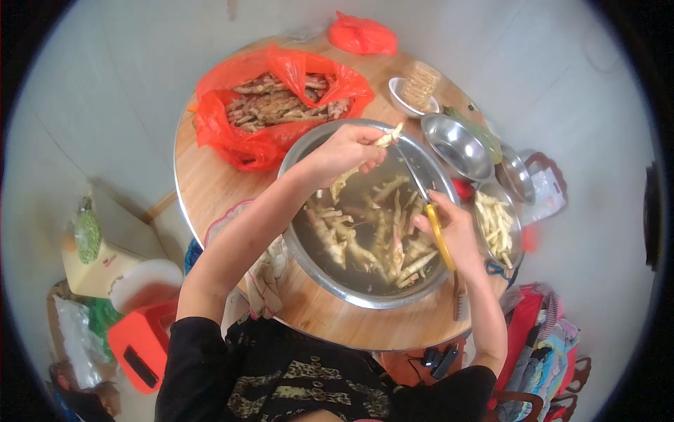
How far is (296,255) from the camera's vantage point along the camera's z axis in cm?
30.7

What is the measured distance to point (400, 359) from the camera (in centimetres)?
64.7

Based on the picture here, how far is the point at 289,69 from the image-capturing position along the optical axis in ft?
1.213

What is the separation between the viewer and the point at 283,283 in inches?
15.05

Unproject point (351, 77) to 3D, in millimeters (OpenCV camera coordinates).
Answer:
(47, -305, 408)

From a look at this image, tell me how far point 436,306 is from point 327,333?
0.261 metres

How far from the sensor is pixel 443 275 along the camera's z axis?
0.345 meters

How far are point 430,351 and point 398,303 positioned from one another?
24.43 inches

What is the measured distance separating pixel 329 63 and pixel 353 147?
0.954 ft

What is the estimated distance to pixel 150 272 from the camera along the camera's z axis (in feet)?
1.761

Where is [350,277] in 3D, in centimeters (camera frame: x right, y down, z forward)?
(3.4, 10.1, 34.2)

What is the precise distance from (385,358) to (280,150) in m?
0.758

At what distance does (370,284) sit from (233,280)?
0.215m

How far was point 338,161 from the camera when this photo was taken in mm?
271

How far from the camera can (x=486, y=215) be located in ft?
1.566

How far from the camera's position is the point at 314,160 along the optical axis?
272mm

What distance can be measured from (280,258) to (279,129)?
0.249m

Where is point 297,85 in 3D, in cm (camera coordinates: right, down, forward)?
(-6.8, -27.5, 39.5)
